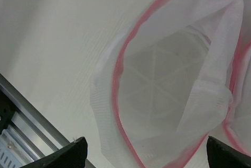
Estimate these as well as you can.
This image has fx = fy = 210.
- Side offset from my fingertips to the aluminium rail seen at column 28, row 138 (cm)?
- Left 20.7 cm.
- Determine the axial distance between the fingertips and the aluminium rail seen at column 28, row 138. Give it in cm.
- About 11.9 cm.
